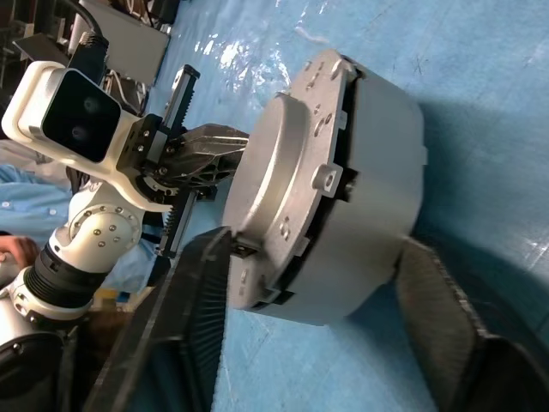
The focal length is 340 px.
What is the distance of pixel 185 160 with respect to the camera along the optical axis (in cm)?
19.2

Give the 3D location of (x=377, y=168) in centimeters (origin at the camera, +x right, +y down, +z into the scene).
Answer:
(2.6, -0.9, 8.3)

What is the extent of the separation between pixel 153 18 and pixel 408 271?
2.636ft

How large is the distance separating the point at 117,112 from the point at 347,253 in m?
0.175

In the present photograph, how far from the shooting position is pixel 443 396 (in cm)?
6.9

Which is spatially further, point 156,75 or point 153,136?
point 156,75

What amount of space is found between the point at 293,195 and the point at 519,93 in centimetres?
7.0

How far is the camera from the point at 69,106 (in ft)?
0.573

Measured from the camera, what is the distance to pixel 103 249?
11.10 inches

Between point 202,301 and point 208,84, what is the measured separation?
330mm

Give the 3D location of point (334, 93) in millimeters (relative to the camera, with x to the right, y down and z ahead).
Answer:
(17, -30, 91)

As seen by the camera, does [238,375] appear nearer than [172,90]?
Yes

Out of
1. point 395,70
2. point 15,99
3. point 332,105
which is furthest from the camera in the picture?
point 15,99

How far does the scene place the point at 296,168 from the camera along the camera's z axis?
0.308ft

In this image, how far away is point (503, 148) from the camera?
0.094 m

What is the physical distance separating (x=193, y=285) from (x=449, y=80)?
0.106 m

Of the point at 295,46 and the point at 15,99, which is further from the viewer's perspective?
the point at 295,46

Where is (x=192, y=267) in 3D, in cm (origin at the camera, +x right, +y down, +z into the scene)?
(-1.7, 1.3, 7.4)

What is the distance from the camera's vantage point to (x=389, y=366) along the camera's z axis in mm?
107

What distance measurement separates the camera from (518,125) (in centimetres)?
9.2

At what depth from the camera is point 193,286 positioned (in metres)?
0.069

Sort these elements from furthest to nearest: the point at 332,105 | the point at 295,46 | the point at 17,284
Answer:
the point at 17,284
the point at 295,46
the point at 332,105
